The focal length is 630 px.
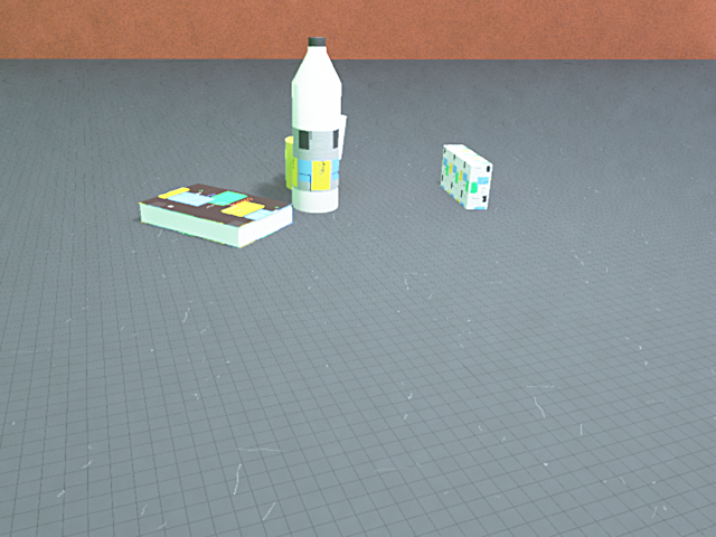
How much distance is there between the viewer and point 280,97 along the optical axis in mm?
2465

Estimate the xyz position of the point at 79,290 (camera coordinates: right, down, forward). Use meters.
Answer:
(-0.378, 0.030, 0.853)

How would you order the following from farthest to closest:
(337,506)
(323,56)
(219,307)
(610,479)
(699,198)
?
(699,198)
(323,56)
(219,307)
(610,479)
(337,506)

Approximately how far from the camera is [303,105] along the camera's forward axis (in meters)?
1.117

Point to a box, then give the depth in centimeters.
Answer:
(465, 177), 123.8 centimeters

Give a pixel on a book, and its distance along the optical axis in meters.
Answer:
(217, 214), 1.054 meters

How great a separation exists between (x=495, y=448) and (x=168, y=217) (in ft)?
2.340

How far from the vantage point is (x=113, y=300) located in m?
0.829

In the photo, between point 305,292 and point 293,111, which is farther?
point 293,111

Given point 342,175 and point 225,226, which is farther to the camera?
point 342,175

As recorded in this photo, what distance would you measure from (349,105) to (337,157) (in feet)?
4.074

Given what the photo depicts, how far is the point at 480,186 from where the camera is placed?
4.026 feet

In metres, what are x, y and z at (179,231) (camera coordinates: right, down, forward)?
(-0.305, -0.064, 1.071)

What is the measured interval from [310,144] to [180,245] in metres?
0.302

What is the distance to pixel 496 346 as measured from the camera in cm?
75.6

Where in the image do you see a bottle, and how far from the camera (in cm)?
(316,131), 113.0 cm

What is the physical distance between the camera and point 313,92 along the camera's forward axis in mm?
1103

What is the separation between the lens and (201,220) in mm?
1036

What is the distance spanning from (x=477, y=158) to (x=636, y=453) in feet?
2.559

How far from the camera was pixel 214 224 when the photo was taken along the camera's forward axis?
1.025 meters
